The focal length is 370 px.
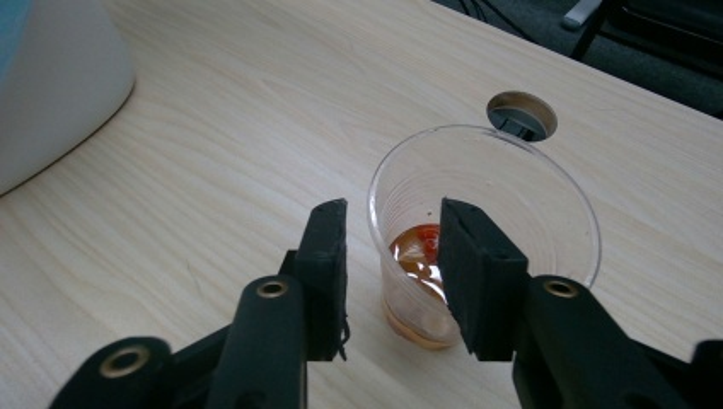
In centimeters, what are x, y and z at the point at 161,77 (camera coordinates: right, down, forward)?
(-15.0, -9.5, 27.7)

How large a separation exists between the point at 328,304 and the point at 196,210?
0.170m

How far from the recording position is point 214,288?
0.196m

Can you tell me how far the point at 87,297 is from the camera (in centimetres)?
19.2

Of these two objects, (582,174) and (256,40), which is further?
(256,40)

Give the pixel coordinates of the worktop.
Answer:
(214,154)

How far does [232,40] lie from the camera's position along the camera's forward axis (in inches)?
11.87

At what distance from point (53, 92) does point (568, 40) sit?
152.7 cm

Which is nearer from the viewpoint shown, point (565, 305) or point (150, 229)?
point (565, 305)

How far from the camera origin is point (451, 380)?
17.5 cm

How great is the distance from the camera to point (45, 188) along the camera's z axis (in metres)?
0.226

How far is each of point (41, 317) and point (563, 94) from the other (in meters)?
0.355

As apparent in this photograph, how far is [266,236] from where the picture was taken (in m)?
0.212

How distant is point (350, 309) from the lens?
0.627ft

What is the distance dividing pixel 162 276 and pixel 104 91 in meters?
0.137

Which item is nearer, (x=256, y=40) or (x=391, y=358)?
(x=391, y=358)

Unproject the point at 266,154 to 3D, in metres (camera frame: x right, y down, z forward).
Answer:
(-0.061, -0.033, 0.242)

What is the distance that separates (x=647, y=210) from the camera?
0.226 m

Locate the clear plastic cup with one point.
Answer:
[544,222]
